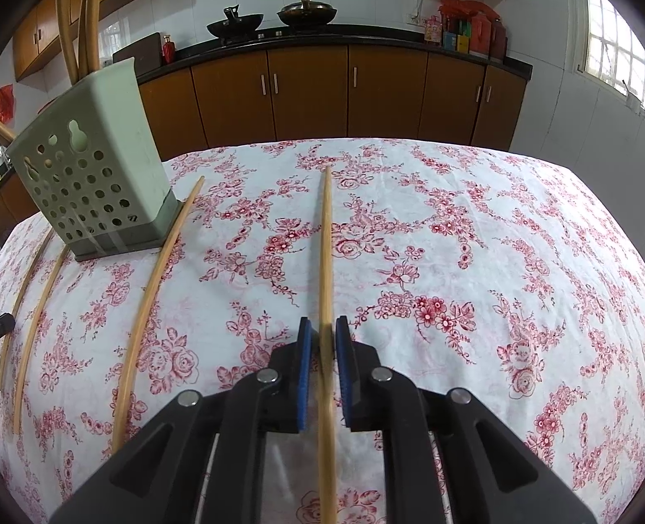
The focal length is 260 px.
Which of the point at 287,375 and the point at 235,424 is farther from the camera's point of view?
the point at 287,375

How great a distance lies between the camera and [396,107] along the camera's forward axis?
1.122 metres

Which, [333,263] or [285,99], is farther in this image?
[285,99]

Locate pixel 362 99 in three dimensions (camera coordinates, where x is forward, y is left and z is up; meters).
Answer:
(1.083, -0.197, 0.802)

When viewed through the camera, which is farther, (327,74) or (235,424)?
(327,74)

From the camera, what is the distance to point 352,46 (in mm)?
867

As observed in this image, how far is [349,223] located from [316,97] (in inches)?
45.81

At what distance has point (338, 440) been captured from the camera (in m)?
0.092

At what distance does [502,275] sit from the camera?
5.81 inches

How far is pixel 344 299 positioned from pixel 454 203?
0.139 metres

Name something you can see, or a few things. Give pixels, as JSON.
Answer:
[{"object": "holder", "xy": [89, 171]}]

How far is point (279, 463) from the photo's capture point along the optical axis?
85 mm

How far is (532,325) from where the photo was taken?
0.120 meters

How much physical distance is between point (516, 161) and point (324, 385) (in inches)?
15.49

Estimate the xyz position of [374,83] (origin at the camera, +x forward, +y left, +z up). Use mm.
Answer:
(1016, -253, 870)

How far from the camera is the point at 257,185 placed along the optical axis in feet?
0.714

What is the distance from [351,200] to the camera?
20.0cm

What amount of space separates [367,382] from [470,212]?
180mm
